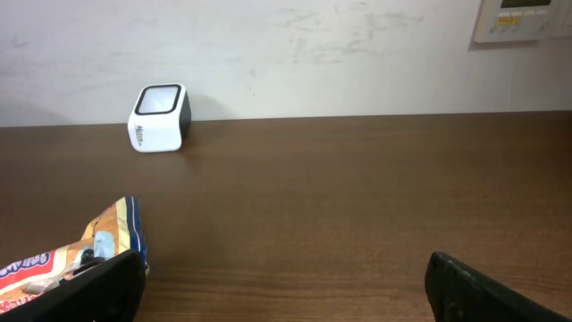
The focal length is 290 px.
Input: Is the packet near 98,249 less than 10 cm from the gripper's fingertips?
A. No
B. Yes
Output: A. No
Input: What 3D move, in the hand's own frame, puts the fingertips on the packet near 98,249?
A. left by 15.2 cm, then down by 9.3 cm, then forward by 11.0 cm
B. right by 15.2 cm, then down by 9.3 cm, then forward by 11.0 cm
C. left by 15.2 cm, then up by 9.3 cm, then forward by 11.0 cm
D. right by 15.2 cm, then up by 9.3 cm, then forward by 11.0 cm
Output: A. left by 15.2 cm, then down by 9.3 cm, then forward by 11.0 cm
